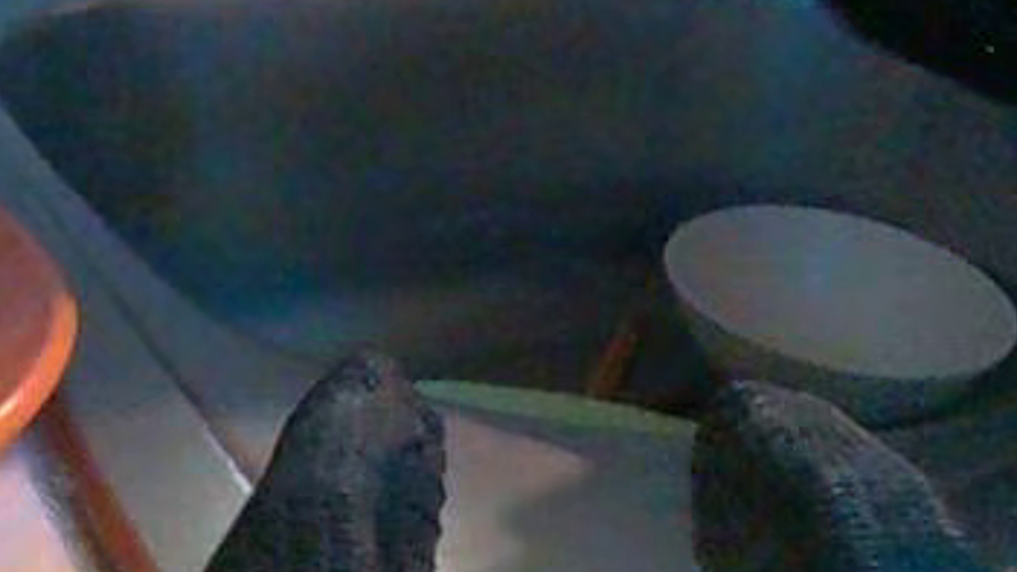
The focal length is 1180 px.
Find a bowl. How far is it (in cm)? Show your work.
Position in the image: (823, 303)
Endpoints: (668, 250), (994, 364)
Size in the image = √((994 - 668)² + (364 - 250)²) = 345 px
Actual size ≈ 15.7 cm
Depth = focal length · actual size / size in the image = 1180 · 15.7 / 345 = 53.7 cm
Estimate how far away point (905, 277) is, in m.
0.575
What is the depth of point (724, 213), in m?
0.607
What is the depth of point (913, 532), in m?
0.074
